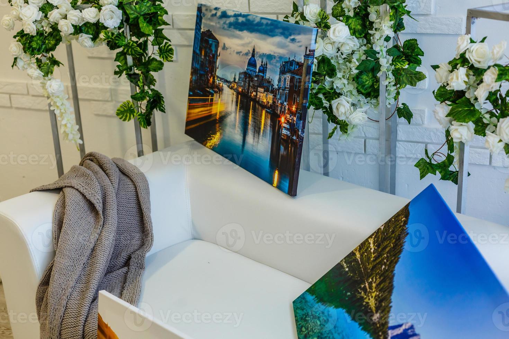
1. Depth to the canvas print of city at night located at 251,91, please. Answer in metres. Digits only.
2.87
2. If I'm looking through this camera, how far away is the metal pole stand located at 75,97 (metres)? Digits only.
3.73
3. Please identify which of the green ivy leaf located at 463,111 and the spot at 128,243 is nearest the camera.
green ivy leaf located at 463,111
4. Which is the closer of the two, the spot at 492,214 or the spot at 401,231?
spot at 401,231
